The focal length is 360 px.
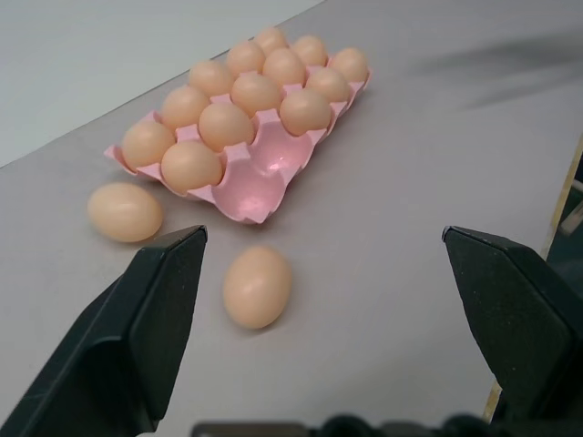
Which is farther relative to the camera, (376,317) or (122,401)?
(376,317)

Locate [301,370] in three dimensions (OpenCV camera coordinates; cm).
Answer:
(0.5, 8.0, 19.2)

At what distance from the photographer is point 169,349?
0.074 meters

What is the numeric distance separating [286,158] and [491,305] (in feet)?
0.691

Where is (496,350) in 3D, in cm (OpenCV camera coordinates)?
(4.6, 2.9, 7.9)

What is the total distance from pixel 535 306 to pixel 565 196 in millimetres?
277

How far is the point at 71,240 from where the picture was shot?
0.783 ft

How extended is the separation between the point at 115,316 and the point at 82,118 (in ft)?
1.086

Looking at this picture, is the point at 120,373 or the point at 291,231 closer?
the point at 120,373

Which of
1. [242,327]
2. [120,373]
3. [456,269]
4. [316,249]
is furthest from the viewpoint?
[316,249]

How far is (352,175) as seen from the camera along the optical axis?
0.959ft

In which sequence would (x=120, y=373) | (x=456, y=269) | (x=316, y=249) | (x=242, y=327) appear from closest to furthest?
(x=120, y=373), (x=456, y=269), (x=242, y=327), (x=316, y=249)

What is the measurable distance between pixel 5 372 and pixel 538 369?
0.776ft

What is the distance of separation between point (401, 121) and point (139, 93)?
10.24 inches

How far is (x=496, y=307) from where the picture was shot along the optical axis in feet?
0.260

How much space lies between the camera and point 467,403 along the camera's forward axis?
0.182 metres

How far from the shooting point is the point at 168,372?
0.074m

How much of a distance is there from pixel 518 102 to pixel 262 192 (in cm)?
29.4

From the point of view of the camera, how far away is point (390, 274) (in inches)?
9.04

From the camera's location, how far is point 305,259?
0.236 m

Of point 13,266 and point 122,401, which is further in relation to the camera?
point 13,266

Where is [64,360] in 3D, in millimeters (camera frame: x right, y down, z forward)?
(-37, 22, 57)

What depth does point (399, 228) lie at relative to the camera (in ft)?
0.837
